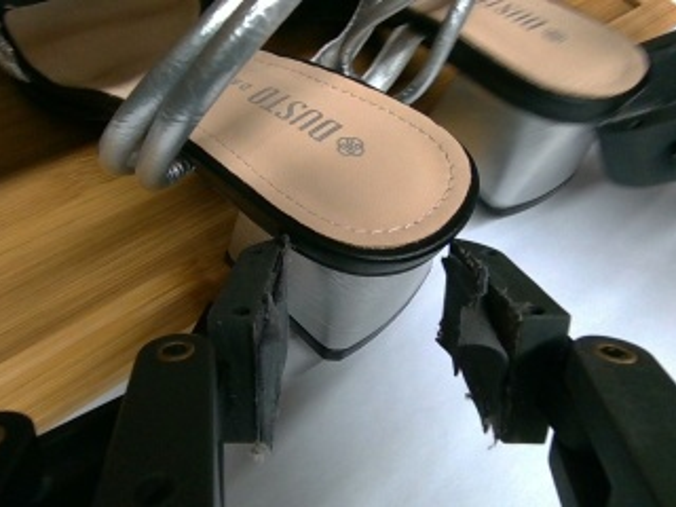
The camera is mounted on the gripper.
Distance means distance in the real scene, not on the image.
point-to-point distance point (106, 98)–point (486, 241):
14.3 centimeters
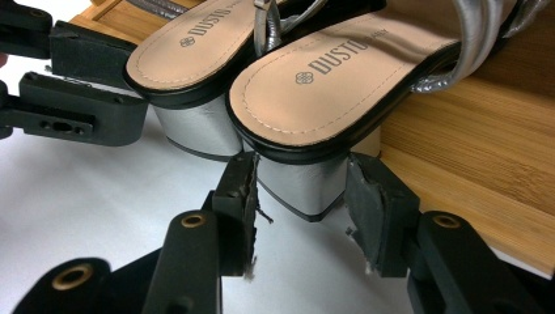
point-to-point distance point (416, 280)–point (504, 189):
8.9 centimeters
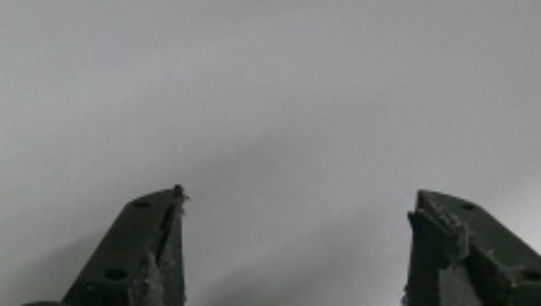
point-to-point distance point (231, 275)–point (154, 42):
7.6 centimeters
